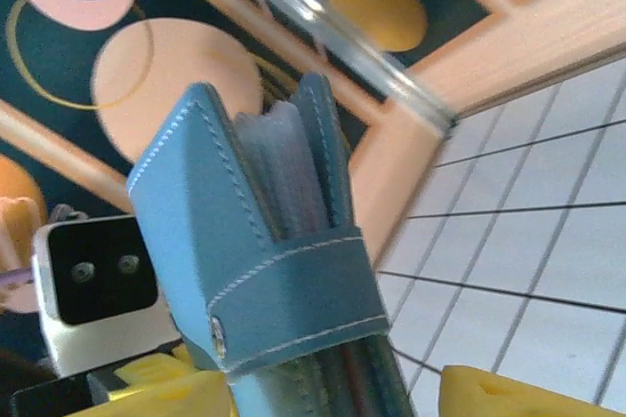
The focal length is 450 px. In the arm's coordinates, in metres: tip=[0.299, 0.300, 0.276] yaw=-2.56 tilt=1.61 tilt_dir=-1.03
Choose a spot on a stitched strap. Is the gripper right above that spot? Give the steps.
Stitched strap: at (301, 295)
Where the gripper would land: (331, 392)
Gap right in the image ≈ 0.015 m (measured parallel to the ground, though from here the point appears left of the landing spot)
Gap up in the image ≈ 0.001 m
Image right, in the arm's axes = (cos(yaw), sin(yaw)) = (cos(-2.56), sin(-2.56)) = (-0.836, -0.549)
Image up, in the arm's axes = (-sin(yaw), cos(yaw)) = (0.549, -0.836)
Move = gap right × image right + gap up × image up = 0.015 × (-0.836, -0.549) + 0.001 × (0.549, -0.836) = (-0.012, -0.009) m
Goal = tip + move = (0.299, 0.300) + (-0.012, -0.009) = (0.287, 0.291) m
Length of the move = √((-0.012)² + (-0.009)²) = 0.015 m
Lined up (within 0.02 m)? 0.015 < 0.02, so yes
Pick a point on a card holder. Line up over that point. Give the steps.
Card holder: at (266, 290)
Where the gripper would land: (331, 392)
Gap right in the image ≈ 0.010 m (measured parallel to the ground, though from here the point appears left of the landing spot)
Gap up in the image ≈ 0.004 m
Image right, in the arm's axes = (cos(yaw), sin(yaw)) = (cos(-2.56), sin(-2.56)) = (-0.836, -0.549)
Image up, in the arm's axes = (-sin(yaw), cos(yaw)) = (0.549, -0.836)
Move = gap right × image right + gap up × image up = 0.010 × (-0.836, -0.549) + 0.004 × (0.549, -0.836) = (-0.006, -0.009) m
Goal = tip + move = (0.299, 0.300) + (-0.006, -0.009) = (0.293, 0.291) m
Length of the move = √((-0.006)² + (-0.009)²) = 0.011 m
Lined up to begin with (within 0.02 m)? 0.011 < 0.02, so yes
